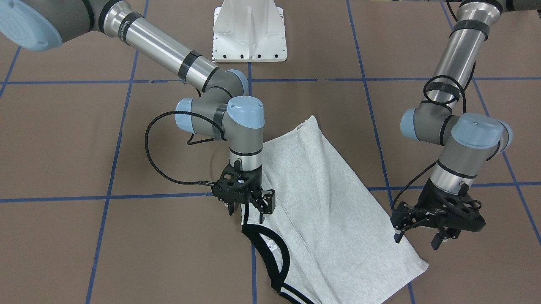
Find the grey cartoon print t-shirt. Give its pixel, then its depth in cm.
(336, 248), 77.0 cm
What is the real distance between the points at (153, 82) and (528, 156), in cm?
123.2
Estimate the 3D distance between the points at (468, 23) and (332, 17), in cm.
54.3
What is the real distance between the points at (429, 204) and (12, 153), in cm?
111.6
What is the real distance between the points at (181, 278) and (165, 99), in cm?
55.7
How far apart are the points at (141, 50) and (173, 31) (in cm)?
42.9
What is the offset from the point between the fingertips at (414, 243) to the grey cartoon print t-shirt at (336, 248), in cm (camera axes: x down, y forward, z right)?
3.5, 7.4, -17.0
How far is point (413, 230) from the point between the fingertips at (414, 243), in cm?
12.7
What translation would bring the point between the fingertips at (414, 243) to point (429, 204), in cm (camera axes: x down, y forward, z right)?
-10.7, -8.3, -0.8
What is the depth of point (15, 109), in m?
0.917
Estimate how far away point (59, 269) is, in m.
0.731
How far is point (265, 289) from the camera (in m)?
0.728
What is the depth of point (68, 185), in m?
0.816
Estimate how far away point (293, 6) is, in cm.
115.7
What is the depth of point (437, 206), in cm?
60.2
